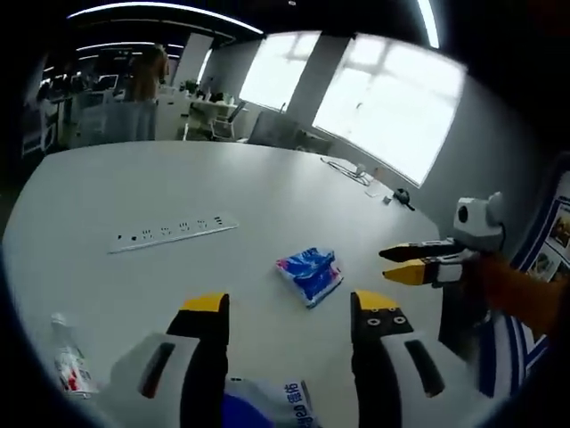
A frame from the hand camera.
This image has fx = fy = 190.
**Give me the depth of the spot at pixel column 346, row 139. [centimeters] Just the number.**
232.4

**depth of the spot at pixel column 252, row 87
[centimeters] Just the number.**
336.6

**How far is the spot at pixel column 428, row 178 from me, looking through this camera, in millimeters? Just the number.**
1655

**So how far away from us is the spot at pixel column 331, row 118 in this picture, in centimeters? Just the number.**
240.4

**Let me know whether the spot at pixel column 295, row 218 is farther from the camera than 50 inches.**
No

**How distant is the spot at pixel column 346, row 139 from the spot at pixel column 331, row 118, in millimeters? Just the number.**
406

